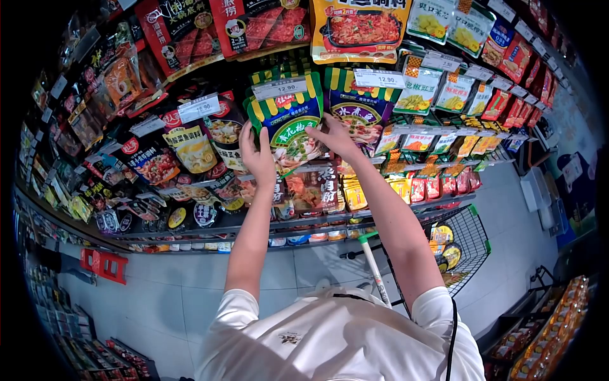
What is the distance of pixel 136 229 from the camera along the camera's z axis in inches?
49.06

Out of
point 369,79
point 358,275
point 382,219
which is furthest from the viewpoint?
point 358,275

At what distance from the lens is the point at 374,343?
0.694 ft

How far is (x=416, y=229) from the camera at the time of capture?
0.325 m

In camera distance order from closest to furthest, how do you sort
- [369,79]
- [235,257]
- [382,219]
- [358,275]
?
[369,79] < [382,219] < [235,257] < [358,275]

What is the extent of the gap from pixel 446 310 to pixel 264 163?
0.442 meters

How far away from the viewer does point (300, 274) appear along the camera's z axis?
5.629ft

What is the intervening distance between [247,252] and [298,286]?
142.5cm

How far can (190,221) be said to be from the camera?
1.122m

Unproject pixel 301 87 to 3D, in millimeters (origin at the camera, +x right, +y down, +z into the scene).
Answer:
(-20, -204, 332)

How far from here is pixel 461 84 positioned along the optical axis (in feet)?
1.142

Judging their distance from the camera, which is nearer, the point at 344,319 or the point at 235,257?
the point at 344,319

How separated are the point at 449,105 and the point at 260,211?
60.5cm

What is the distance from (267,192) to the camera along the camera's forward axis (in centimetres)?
43.9

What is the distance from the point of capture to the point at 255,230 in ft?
1.432

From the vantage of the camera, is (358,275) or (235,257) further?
(358,275)

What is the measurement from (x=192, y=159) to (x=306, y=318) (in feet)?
1.883

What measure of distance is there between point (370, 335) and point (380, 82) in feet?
1.408

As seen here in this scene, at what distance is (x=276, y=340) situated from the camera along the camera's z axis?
0.236 meters

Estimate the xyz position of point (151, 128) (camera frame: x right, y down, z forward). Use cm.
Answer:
(-38.3, -15.9, 32.6)

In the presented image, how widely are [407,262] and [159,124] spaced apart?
23.57 inches

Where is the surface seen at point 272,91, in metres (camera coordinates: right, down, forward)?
(-0.075, -0.196, 0.328)
